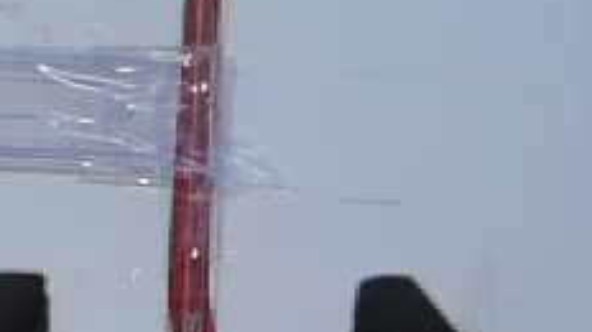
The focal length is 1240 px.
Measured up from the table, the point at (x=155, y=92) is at 0 millimeters.
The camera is 287 millimeters above the table.
